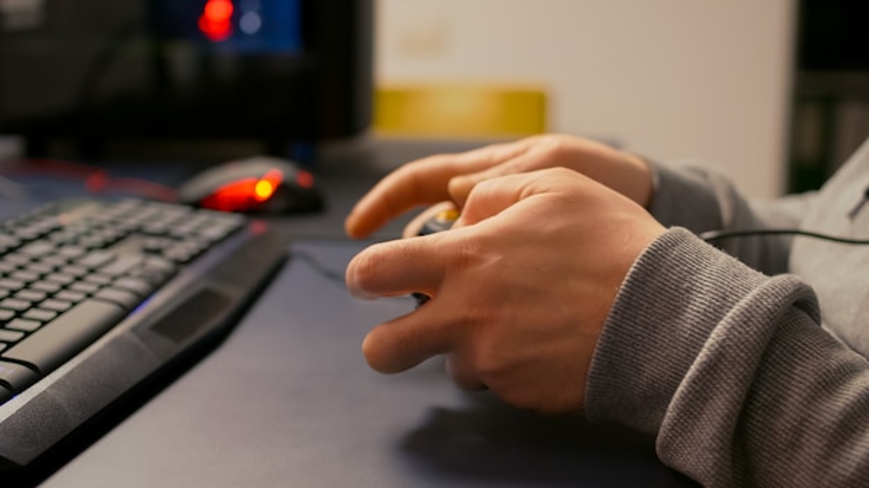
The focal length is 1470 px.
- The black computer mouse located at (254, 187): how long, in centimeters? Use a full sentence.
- Measured along its longest side, the black computer mouse located at (254, 187) is about 11.5 cm.
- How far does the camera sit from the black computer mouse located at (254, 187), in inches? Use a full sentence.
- The distance between the lens and the black computer mouse located at (254, 187) is 47.8 in.
